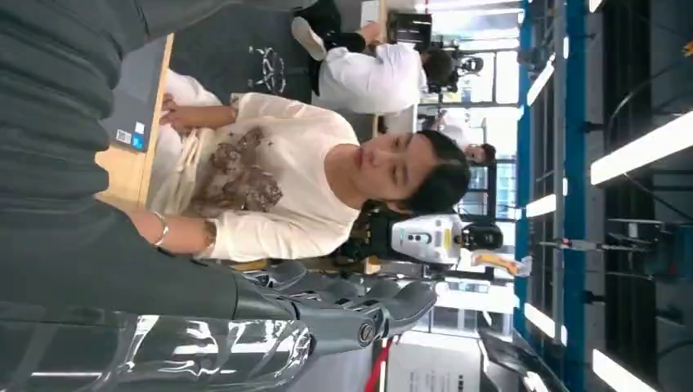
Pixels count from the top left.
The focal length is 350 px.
Question: Less than 2 ft between the lens and point (506, 262)?
A: No
B: Yes
Answer: A

Question: What's the distance to point (222, 172) from the camera position?
A: 5.9 ft
B: 2.9 ft
Answer: B

Question: distance from point (335, 147) to point (460, 371)?
A: 20.9 ft
B: 13.6 ft
Answer: A

Question: distance camera point (407, 60)
A: 6.8 ft
B: 1.5 ft
C: 4.1 ft
D: 2.4 ft
Answer: A

Question: the depth at point (609, 298)?
A: 4.7 ft
B: 21.3 ft
C: 10.0 ft
Answer: C

Question: Of point (460, 371) and point (335, 147), which lies nearer to the camera?
A: point (460, 371)
B: point (335, 147)
Answer: B

Question: What distance is there between point (407, 60) and point (506, 262)?
A: 4.1 ft
B: 1.9 ft
Answer: A

